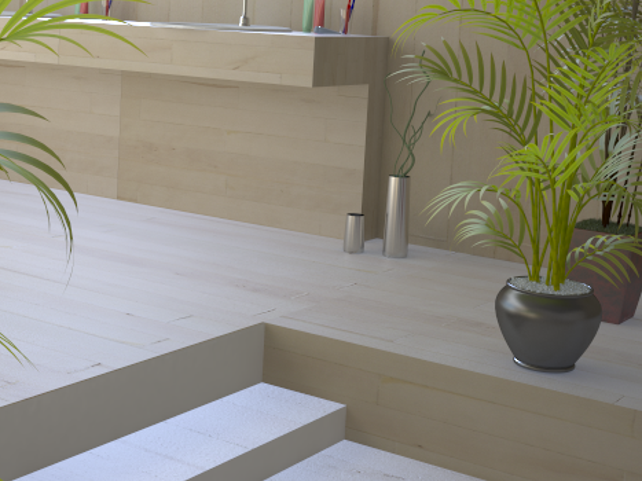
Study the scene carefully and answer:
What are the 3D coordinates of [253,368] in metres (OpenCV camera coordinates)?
(-0.19, 0.35, 3.40)

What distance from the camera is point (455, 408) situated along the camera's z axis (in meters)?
3.14

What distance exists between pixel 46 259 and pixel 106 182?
130 cm

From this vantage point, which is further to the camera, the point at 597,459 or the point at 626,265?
the point at 626,265

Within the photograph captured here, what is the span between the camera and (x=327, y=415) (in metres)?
3.23

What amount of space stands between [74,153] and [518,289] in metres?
2.80

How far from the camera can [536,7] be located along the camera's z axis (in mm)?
2924

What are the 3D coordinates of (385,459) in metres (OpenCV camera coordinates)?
(0.16, 0.55, 3.21)

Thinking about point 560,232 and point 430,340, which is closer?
point 560,232

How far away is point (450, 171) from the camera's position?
4.55 m

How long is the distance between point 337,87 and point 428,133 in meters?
0.38

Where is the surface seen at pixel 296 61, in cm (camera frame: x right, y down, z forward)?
(-8, -62, 421)

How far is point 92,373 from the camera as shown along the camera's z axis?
2854mm

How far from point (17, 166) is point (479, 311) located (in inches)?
104

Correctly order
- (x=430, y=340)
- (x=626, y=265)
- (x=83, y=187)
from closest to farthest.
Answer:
(x=430, y=340), (x=626, y=265), (x=83, y=187)

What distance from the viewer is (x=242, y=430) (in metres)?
3.06

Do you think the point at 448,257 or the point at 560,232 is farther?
the point at 448,257

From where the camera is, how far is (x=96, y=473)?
2.72 meters

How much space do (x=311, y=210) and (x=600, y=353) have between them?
5.36 feet

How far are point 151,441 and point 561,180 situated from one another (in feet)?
3.81

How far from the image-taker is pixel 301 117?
4699mm

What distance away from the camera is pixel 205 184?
498 cm

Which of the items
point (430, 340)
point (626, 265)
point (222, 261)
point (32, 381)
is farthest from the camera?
point (222, 261)
